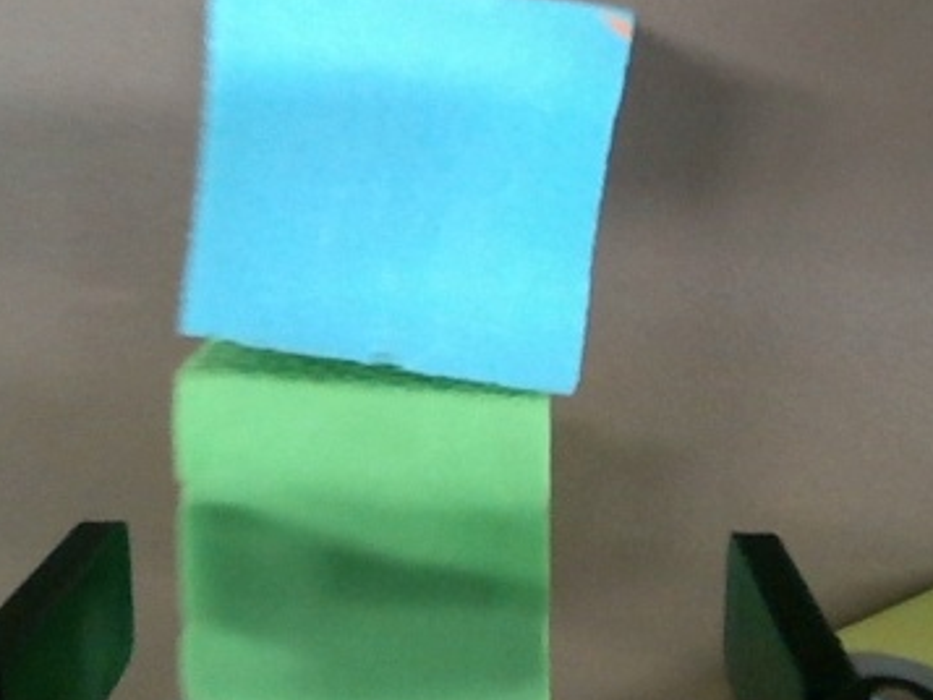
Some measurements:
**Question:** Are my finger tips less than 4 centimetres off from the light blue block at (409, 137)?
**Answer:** No

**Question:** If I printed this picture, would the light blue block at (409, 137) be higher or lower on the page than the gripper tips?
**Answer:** Higher

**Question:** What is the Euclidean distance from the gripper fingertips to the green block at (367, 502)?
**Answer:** Approximately 0.8 inches

